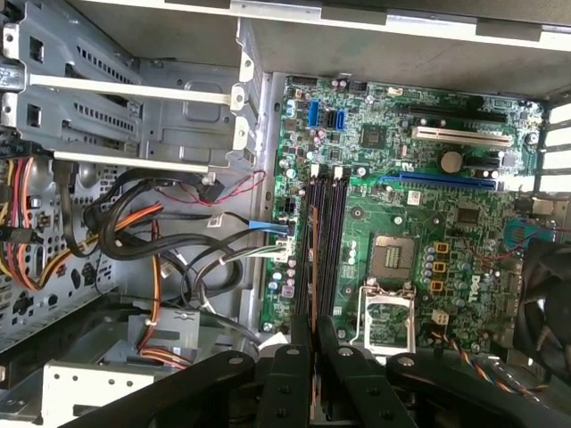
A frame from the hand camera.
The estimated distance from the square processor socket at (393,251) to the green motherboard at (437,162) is 92 mm.
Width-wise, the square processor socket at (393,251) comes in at 39 mm.
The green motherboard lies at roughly 326 mm from the camera.
